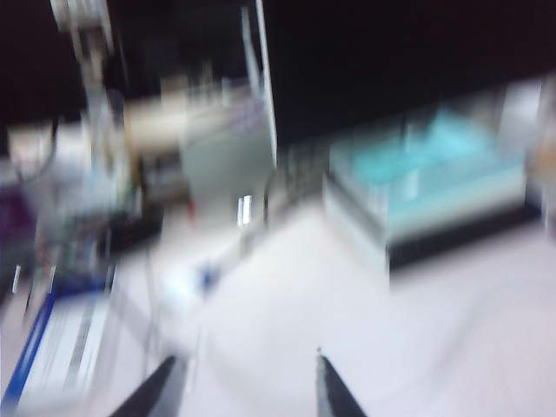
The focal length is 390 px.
The estimated depth of the surface at column 232, row 313 from the camera is 0.539 m.
The depth of the surface at column 311, row 209 is 0.719 m.
The depth of the surface at column 489, row 251 is 0.596 m.
The surface at column 438, row 168 and the surface at column 232, row 313 are 0.374 m apart.
Straight-line distance, the surface at column 311, row 209 to the surface at column 285, row 185: 0.076 m.
The distance separating the surface at column 77, row 205 and the surface at column 47, row 133 is roughly 0.130 m.
The range from the camera to the surface at column 438, row 168 is 0.605 m.
The distance from the camera to the surface at column 77, row 205 is 0.673 m.
